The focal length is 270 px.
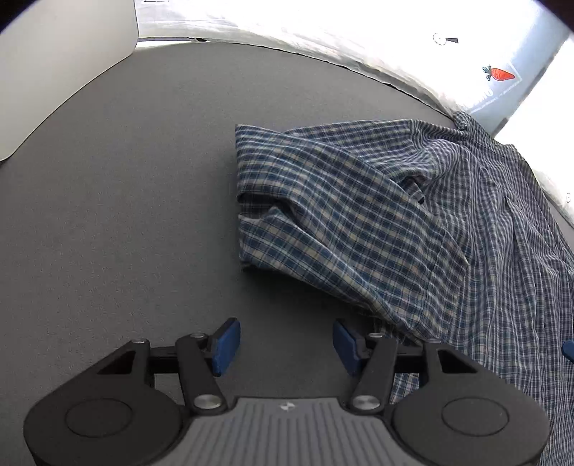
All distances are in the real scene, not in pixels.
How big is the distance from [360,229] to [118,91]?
1.271ft

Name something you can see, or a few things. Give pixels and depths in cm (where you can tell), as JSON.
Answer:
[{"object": "bright white sheet", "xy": [359, 36], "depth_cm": 37.4}, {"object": "grey table", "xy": [108, 215], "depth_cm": 19.3}, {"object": "pale flat board", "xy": [53, 72]}, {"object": "blue-and-white checked shirt", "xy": [484, 251], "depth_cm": 25.3}]

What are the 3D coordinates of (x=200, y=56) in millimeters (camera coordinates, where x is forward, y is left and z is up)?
(352, 151, 360)

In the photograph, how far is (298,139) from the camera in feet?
0.696

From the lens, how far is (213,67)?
1.095 feet

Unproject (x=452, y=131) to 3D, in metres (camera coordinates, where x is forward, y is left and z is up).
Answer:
(0.347, -0.280, 0.219)

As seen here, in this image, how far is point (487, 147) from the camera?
38.5 cm

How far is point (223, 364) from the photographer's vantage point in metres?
0.103

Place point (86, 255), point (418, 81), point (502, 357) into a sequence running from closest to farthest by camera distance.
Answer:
point (86, 255)
point (502, 357)
point (418, 81)

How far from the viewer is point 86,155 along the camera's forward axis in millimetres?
217

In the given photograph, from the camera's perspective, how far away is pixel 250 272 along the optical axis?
196 mm

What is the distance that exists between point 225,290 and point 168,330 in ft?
0.163

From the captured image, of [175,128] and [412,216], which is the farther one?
[175,128]

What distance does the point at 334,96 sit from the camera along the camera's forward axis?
34.6 centimetres

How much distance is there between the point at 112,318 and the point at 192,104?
0.265m

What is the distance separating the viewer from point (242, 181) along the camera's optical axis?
0.627 feet

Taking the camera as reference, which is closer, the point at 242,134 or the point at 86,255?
the point at 86,255

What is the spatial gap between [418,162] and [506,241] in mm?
165
